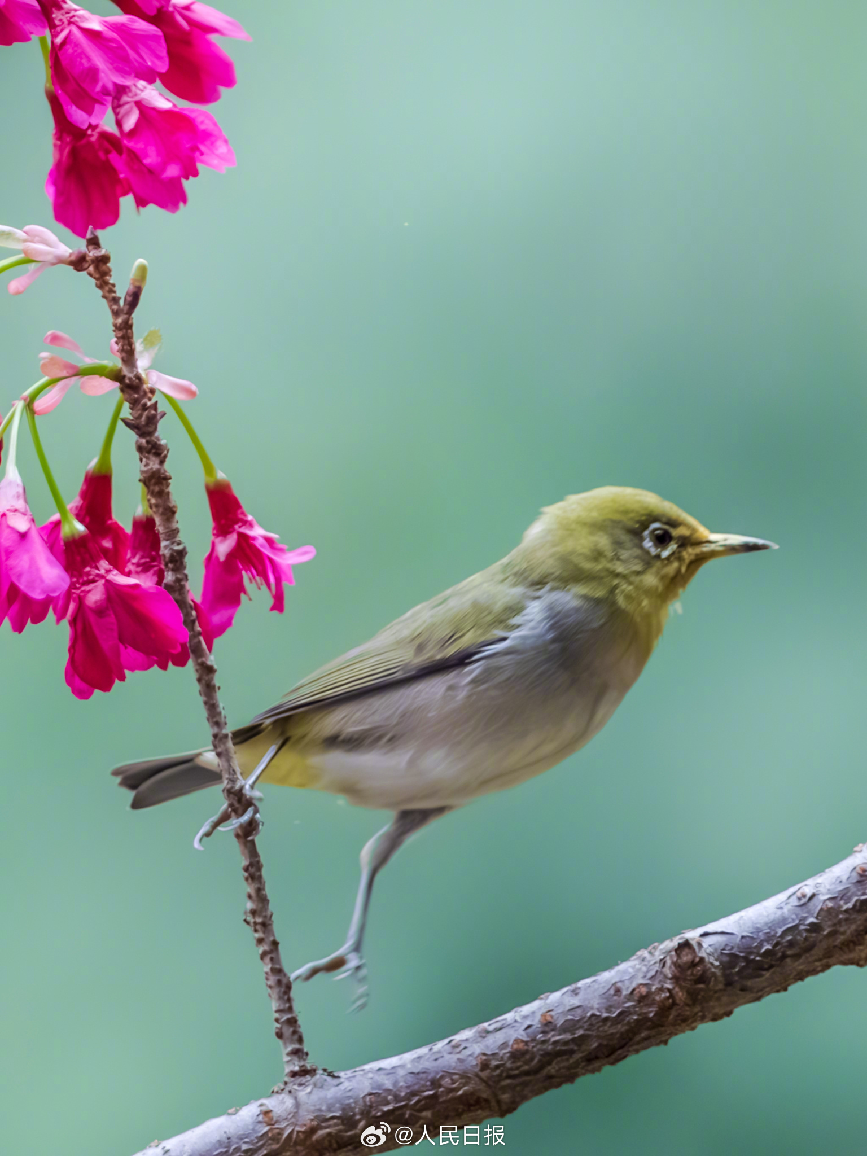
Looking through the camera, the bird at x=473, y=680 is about 9 inches away.
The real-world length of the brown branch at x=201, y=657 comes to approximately 5 inches.
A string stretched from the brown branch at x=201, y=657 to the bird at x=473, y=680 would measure 2 inches.
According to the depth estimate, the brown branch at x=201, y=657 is 8 inches from the camera.
